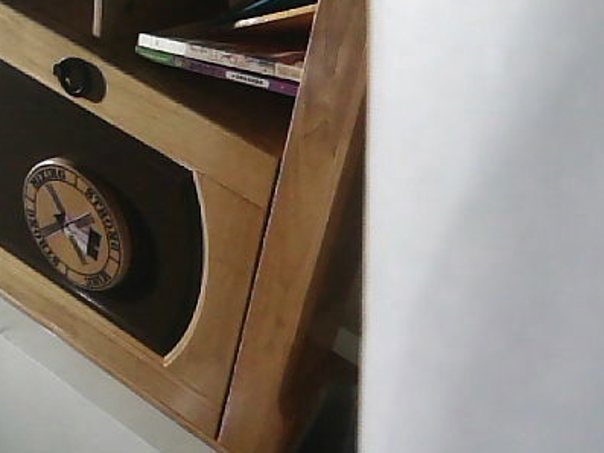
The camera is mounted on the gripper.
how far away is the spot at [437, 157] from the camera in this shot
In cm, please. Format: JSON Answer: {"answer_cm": 7.3}
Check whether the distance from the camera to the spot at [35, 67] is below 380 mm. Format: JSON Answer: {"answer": false}
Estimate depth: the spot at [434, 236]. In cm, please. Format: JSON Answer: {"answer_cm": 7.7}
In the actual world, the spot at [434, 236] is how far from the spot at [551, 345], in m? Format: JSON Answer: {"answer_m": 0.016}
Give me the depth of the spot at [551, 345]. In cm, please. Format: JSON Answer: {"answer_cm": 7.0}
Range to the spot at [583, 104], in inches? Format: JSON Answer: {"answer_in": 2.5}
